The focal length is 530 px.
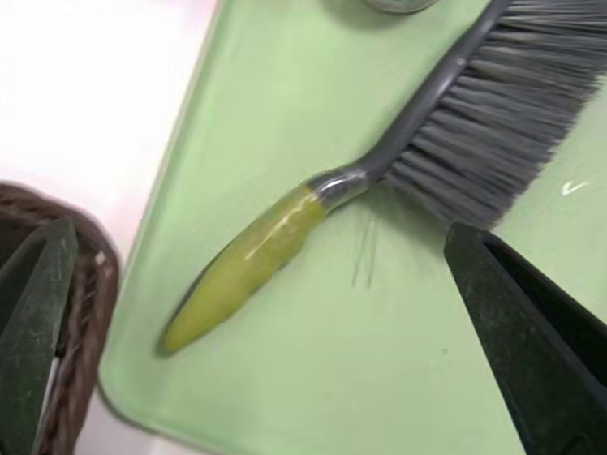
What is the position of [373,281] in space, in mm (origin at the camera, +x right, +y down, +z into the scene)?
(38, 30, 301)

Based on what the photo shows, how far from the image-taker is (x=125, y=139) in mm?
321

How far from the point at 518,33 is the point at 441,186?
0.278ft

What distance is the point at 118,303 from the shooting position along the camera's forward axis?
29.4 cm

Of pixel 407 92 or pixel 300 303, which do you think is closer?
pixel 300 303

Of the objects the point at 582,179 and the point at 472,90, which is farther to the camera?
the point at 582,179

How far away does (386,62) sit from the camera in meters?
0.330

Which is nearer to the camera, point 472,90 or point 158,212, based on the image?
point 472,90

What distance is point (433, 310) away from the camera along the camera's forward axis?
29.7 cm

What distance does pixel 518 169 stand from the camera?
27.1 cm

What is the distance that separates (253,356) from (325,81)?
0.556 feet

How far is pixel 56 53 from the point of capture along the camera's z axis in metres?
0.335

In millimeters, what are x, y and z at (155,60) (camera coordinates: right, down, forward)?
(-96, -108, 333)

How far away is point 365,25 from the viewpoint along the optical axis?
1.101ft

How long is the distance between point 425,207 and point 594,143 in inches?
4.22

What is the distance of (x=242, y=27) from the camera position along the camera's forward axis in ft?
1.103

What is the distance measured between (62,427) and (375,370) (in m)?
0.166
